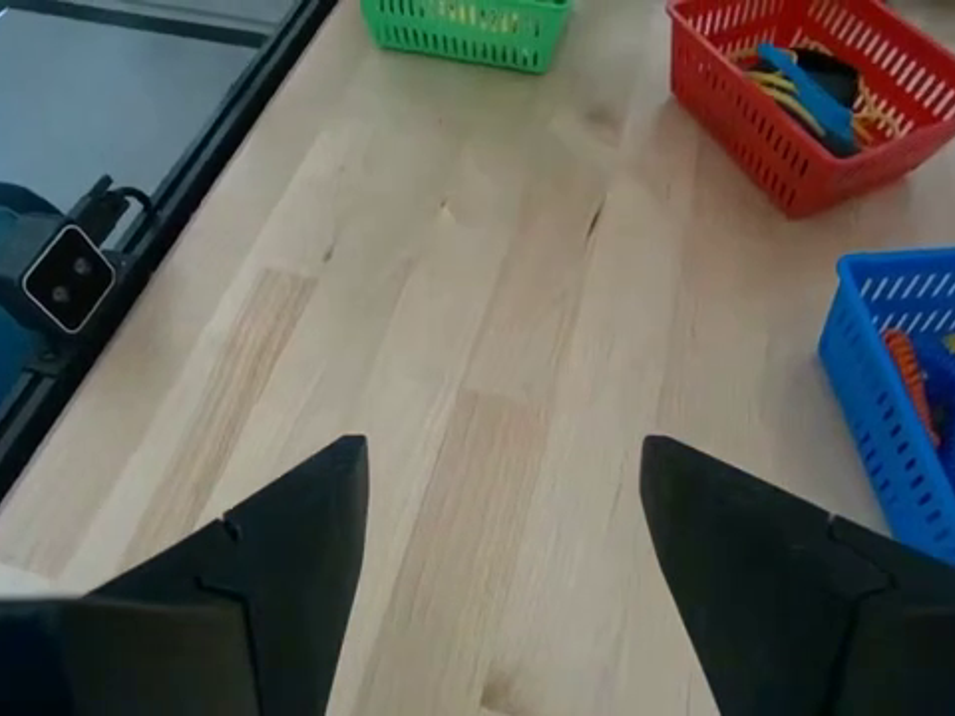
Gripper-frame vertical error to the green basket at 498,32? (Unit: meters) Go 0.104 meters up.
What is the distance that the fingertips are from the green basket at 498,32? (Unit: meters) Distance is 0.386 meters.
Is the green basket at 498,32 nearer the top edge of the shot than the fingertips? Yes.
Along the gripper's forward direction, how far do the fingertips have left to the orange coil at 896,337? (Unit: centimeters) Around 15.9 centimeters forward.
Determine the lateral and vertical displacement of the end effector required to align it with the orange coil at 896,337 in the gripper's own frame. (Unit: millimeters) Go 175 millimeters right and 32 millimeters down.
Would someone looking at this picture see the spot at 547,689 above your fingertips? No.
